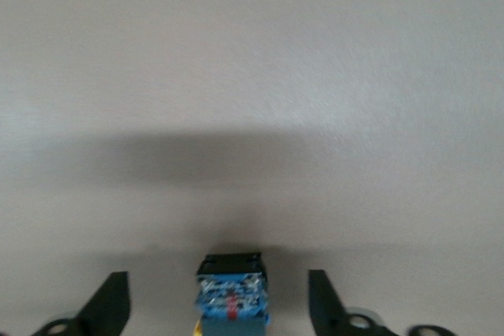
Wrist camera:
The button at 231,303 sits 13 millimeters from the gripper's fingertips.
